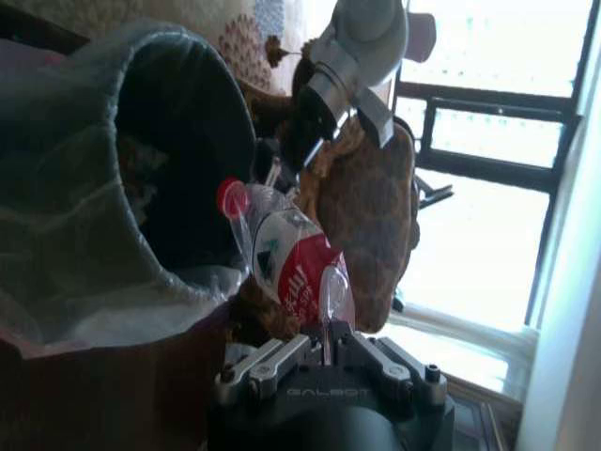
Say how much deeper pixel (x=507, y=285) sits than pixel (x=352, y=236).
4.0 feet.
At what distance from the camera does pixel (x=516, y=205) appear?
8.1 feet.
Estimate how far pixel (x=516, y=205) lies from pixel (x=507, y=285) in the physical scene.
1.7 feet.
